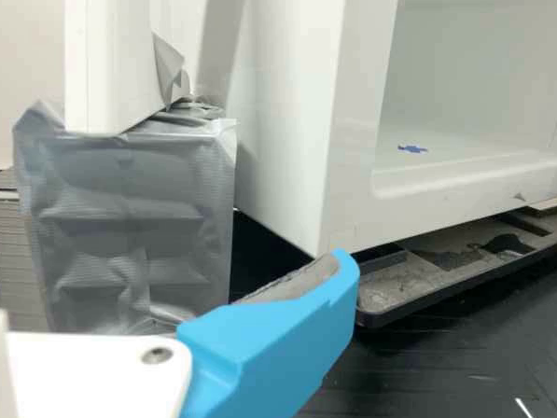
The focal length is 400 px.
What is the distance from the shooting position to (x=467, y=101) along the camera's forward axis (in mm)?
420

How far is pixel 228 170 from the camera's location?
19.4 centimetres

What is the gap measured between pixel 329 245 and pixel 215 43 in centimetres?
16.0

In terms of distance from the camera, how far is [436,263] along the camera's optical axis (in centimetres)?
29.3

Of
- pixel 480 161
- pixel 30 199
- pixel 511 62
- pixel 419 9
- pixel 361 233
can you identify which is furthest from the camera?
pixel 419 9

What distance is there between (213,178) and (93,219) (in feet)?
0.197

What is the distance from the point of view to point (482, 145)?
0.382 metres

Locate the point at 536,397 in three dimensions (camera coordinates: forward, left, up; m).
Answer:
(0.217, -0.138, -0.101)

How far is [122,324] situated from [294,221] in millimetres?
108

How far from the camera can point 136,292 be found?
0.216 metres

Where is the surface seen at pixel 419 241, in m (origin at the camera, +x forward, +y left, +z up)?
(0.320, -0.112, -0.026)

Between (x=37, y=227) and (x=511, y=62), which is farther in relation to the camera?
(x=511, y=62)

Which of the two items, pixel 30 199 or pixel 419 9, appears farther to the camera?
pixel 419 9

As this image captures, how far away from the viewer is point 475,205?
0.955 ft

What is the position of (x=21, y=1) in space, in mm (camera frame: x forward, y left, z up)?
(702, 433, 352)

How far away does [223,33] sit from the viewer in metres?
0.267

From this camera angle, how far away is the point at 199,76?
12.05 inches

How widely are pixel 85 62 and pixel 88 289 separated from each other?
0.112 m

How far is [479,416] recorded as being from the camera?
0.204 m

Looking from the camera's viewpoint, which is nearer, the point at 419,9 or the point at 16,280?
the point at 16,280

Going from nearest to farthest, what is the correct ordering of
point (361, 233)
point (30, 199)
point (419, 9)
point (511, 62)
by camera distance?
point (30, 199)
point (361, 233)
point (511, 62)
point (419, 9)

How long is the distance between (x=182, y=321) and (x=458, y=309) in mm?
185

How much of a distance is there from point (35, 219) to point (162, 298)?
0.071 m
